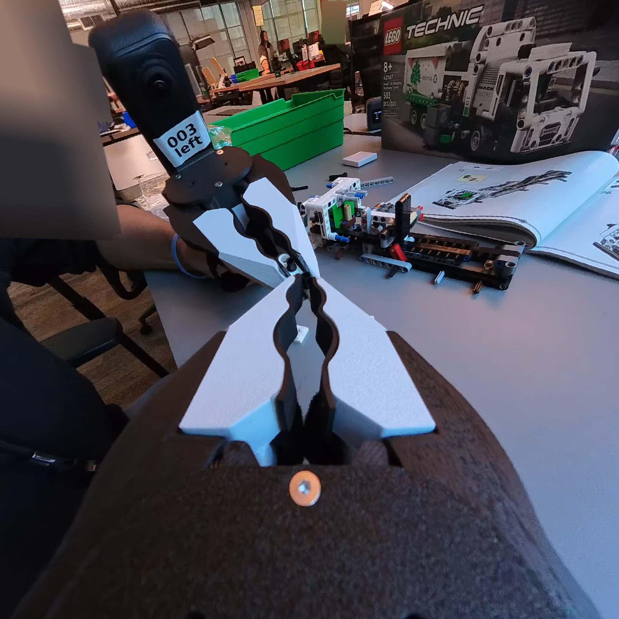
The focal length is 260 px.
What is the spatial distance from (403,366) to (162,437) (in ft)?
0.224

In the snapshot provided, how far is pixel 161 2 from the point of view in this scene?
15.157 ft

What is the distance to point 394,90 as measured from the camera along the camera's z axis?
45.7cm

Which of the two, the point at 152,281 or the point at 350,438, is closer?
the point at 350,438

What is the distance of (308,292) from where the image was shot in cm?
15.3

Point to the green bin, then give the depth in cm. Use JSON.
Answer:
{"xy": [288, 134], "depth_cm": 53.3}

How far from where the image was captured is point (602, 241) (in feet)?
0.742

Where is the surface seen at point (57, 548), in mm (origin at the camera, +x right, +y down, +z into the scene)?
(-168, 160, 173)

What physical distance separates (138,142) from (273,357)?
5.105 ft

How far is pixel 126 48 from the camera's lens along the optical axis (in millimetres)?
136

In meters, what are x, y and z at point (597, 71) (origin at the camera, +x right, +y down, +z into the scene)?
(0.295, -0.243, 0.265)

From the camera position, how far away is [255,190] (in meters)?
0.190

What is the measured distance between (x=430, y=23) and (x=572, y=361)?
1.568ft

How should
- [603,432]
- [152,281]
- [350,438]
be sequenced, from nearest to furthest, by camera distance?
[350,438], [603,432], [152,281]

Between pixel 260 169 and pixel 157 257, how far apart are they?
0.218m

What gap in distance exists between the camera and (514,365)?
173mm

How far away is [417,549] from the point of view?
0.138 feet

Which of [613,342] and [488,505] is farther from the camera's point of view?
[613,342]
